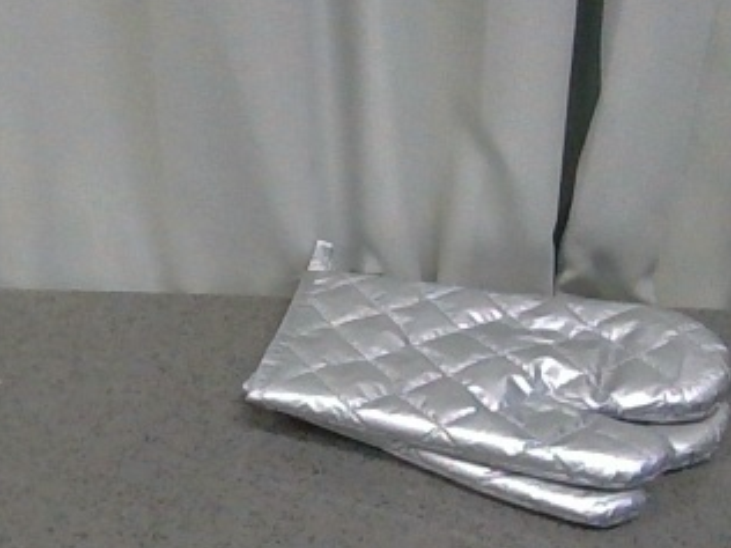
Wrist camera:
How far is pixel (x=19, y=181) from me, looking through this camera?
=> approximately 60.5cm
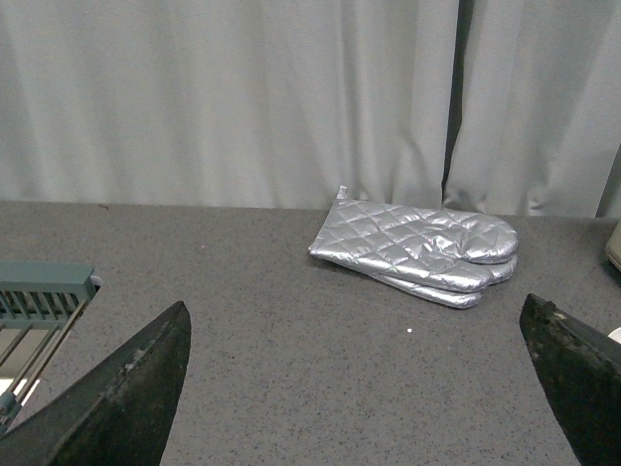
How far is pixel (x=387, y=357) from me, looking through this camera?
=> approximately 41.5cm
